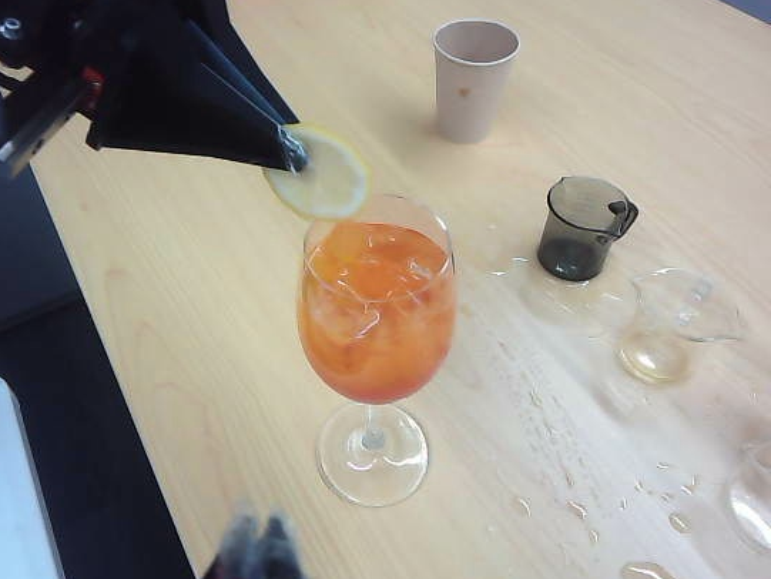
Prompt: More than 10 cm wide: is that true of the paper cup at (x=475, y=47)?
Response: no

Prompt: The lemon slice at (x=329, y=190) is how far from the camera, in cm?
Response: 27.0

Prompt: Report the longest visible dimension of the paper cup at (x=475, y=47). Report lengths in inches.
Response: 4.3

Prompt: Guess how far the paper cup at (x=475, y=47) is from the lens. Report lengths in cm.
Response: 60.8

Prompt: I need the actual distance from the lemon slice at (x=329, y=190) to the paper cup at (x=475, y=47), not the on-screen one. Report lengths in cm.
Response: 40.7

